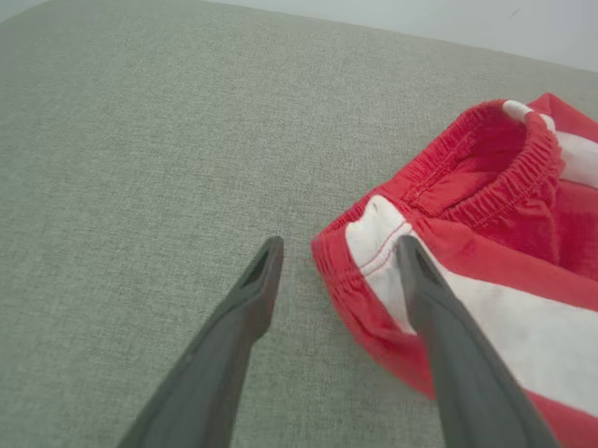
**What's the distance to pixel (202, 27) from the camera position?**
29.3 cm

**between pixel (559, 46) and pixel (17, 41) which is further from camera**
pixel (559, 46)

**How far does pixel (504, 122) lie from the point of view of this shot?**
15.5 cm

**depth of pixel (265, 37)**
28.6 cm

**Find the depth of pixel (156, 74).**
24.2 cm

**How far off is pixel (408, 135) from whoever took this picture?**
21.2 cm

